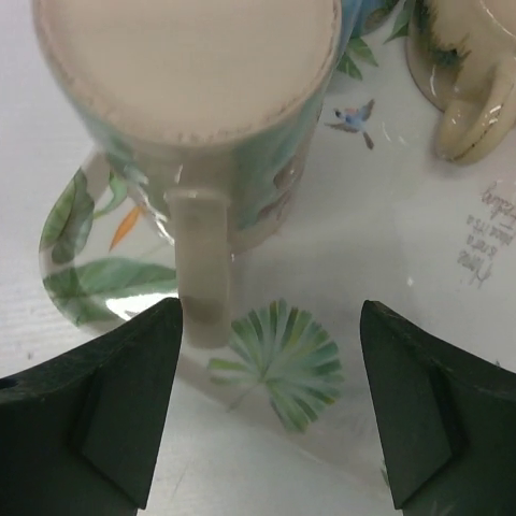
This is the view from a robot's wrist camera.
Does the beige cup located at column 486, row 58 have to be pushed rightward to align with the gripper, assuming the gripper remains in place?
Answer: nope
With respect to the image's vertical axis, is the beige cup located at column 486, row 58 displaced down or up from the leaf-patterned tray located at column 478, row 252?
Answer: up
Sideways direction to move the gripper toward the leaf-patterned tray located at column 478, row 252?
Answer: right
Is it true that advancing the gripper 40 millimetres would make its fingertips undershoot the leaf-patterned tray located at column 478, row 252?
Answer: yep
Would a 200 millimetres advance of the gripper leave its fingertips short of the spot where they're even with the beige cup located at column 486, row 58?
Answer: nope
